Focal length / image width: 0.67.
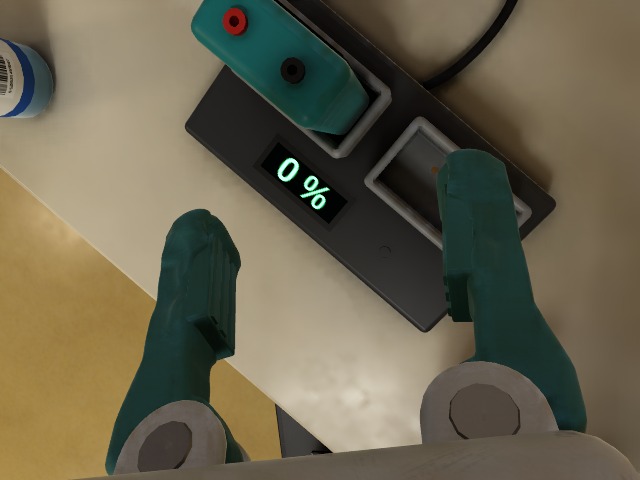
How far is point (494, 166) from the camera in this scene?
0.333ft

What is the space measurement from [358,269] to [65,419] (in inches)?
65.62

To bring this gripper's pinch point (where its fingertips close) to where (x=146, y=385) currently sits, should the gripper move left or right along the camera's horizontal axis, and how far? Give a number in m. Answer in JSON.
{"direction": "left", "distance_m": 0.037}

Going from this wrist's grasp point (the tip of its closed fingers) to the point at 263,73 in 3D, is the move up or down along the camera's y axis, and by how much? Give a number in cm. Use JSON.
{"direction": "up", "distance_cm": 5.6}

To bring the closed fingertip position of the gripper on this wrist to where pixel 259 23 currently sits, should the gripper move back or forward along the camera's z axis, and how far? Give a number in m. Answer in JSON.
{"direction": "forward", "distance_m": 0.039}

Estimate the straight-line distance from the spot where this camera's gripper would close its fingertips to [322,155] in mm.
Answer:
167

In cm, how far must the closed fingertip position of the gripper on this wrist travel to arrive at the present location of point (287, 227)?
20.2

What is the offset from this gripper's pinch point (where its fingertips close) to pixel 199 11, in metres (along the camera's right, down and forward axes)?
(-0.049, -0.080, 0.043)

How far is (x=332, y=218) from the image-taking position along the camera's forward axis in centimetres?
28.9

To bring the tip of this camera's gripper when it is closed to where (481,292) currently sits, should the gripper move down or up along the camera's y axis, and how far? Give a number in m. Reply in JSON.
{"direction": "down", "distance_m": 0.017}

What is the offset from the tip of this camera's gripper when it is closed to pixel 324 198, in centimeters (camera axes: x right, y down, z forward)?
(0.0, -2.0, 16.4)

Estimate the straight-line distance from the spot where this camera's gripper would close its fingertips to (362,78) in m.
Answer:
0.144

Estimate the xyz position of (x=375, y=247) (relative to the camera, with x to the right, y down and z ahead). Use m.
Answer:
(0.037, 0.005, 0.289)

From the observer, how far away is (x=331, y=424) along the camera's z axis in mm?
350

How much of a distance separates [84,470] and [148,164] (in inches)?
66.32

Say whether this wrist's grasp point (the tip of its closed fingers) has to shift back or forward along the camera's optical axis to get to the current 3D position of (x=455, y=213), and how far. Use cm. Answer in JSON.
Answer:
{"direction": "back", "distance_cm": 2.7}

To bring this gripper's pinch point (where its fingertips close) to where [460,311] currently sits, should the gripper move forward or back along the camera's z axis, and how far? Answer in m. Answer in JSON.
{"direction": "back", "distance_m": 0.032}

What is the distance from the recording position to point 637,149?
0.272 m

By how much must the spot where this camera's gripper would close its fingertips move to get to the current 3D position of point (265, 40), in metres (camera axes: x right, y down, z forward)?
(-0.023, -0.068, 0.040)

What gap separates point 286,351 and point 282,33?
0.246 m
